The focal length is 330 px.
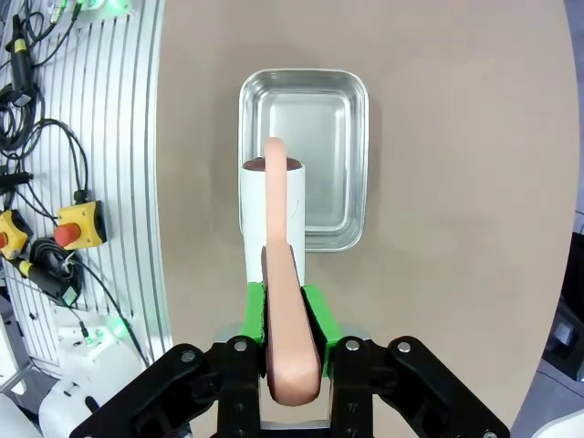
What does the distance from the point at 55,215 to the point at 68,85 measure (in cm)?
26.4

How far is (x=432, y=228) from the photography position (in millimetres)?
385

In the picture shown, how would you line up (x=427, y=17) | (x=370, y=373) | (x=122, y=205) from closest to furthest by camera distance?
(x=370, y=373)
(x=427, y=17)
(x=122, y=205)

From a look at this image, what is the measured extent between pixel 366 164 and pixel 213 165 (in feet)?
0.59

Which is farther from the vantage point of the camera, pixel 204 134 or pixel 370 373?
pixel 204 134

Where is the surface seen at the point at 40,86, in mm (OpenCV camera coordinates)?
(-526, -289, 502)

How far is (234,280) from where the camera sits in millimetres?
407

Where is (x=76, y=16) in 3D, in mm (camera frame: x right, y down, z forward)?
(-401, -385, 429)

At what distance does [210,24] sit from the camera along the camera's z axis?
1.138 ft

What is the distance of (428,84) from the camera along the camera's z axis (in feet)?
1.16

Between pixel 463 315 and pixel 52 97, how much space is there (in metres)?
0.82

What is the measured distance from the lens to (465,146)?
0.36m

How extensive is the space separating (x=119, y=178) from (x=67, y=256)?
0.20m

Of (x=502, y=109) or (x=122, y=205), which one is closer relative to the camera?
(x=502, y=109)

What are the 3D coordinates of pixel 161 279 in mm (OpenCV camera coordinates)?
(-243, 101, 573)

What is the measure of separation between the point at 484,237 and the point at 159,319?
0.57 m

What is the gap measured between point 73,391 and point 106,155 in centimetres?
42.5

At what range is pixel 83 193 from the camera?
52.2 centimetres

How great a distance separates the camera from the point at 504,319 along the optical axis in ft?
1.33

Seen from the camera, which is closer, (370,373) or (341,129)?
(370,373)

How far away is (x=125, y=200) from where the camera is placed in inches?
21.46

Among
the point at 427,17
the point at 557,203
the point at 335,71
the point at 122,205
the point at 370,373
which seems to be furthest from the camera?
the point at 122,205

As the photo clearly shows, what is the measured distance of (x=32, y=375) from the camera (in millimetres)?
648
